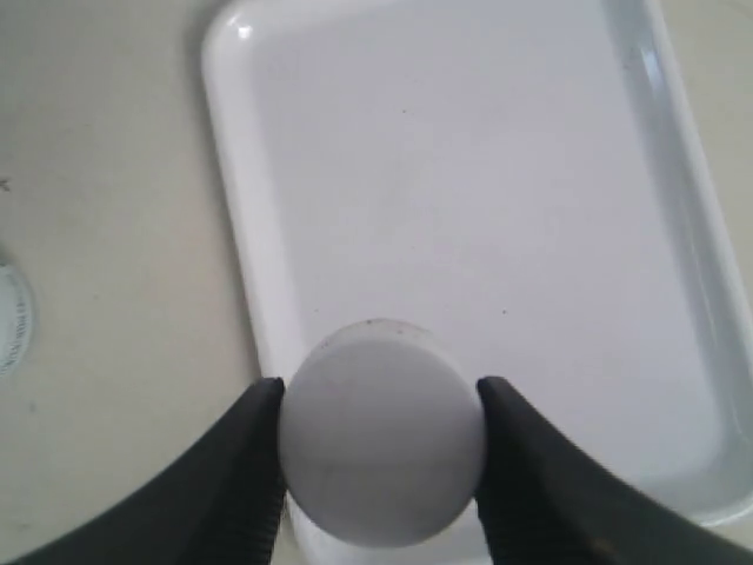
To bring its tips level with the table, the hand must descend 136 millimeters.
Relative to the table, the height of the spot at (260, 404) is 159 millimeters.
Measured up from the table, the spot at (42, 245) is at 0 millimeters.
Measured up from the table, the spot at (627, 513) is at 185 millimeters.
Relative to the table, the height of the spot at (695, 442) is 0 millimeters.
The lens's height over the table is 258 millimeters.
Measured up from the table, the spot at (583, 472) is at 175 millimeters.
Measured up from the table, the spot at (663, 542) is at 190 millimeters.
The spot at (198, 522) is 191 millimeters above the table.
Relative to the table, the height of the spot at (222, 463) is 178 millimeters.
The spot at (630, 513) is 185 millimeters above the table.
